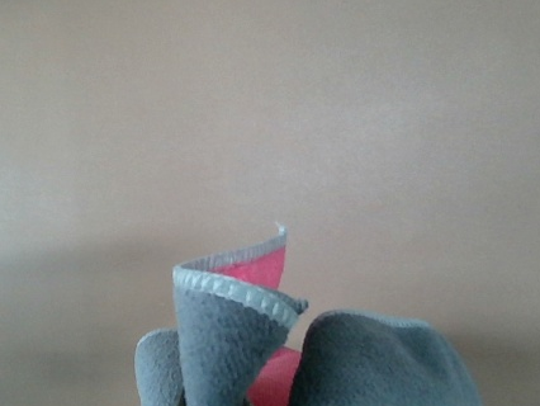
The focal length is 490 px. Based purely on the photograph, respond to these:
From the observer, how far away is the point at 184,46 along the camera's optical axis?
521 millimetres

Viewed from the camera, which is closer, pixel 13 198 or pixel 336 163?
pixel 336 163

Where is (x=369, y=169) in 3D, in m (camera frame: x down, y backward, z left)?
(-0.030, -0.452, -0.090)

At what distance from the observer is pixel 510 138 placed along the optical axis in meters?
0.41

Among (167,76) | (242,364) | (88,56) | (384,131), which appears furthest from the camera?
(88,56)

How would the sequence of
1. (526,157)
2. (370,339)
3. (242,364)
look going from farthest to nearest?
(526,157) > (370,339) > (242,364)

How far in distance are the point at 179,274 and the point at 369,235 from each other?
32.7cm

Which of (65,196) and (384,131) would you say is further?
(65,196)

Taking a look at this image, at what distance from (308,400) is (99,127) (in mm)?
475

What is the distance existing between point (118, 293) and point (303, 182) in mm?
245

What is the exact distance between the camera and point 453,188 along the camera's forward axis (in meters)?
0.43

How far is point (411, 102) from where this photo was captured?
44.2cm

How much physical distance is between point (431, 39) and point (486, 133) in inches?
3.73

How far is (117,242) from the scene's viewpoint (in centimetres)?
54.1

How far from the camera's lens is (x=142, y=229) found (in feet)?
1.74

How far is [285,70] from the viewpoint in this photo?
1.582 ft

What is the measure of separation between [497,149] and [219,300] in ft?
1.17

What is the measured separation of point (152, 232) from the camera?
526 millimetres

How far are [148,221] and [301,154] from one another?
0.18 m

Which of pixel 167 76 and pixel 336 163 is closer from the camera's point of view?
pixel 336 163

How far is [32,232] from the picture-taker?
58.4 cm

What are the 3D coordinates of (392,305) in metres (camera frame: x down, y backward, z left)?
(0.092, -0.441, -0.109)

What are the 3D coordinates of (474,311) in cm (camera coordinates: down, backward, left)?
(9.2, -41.9, -17.3)
